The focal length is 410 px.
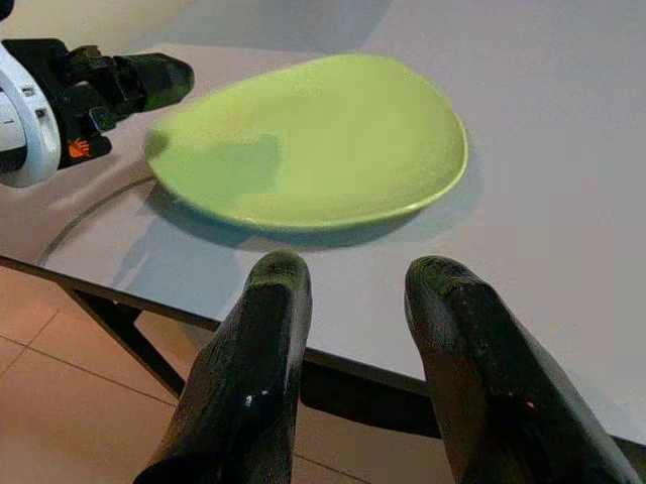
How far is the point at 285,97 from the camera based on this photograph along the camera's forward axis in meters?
0.34

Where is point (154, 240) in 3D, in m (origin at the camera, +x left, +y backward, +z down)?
(0.103, -0.251, 0.002)

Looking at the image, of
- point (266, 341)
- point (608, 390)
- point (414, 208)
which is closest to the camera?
point (266, 341)

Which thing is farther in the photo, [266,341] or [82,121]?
[82,121]

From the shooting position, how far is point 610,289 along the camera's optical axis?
0.19 meters

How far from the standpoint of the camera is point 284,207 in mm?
250

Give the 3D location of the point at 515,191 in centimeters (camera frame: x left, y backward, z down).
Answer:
(-10.9, -23.5, -2.7)

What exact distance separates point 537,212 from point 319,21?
13.33 inches

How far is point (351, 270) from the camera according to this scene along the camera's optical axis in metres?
0.21

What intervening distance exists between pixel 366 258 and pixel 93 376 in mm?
959

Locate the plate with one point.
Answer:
[313, 142]

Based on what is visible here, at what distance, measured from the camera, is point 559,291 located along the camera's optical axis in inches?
7.43

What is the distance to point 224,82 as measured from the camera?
1.235ft

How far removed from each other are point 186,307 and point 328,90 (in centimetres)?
21.2

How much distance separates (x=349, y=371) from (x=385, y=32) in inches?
13.73

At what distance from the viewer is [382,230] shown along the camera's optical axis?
22.9 centimetres

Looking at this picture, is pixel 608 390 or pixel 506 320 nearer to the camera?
pixel 506 320

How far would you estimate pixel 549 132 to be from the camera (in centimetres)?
26.7
